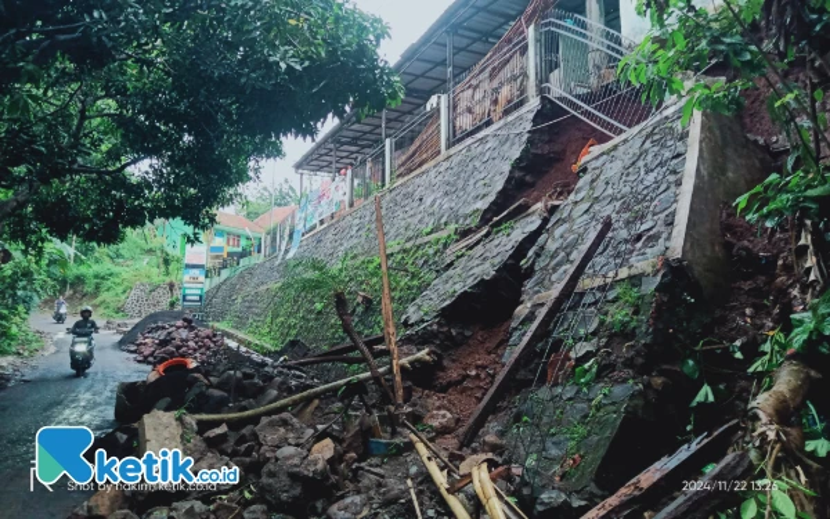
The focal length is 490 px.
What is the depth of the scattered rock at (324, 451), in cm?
407.8
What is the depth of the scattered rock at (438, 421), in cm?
502.3
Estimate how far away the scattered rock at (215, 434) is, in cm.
447.3
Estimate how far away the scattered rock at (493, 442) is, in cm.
410.5
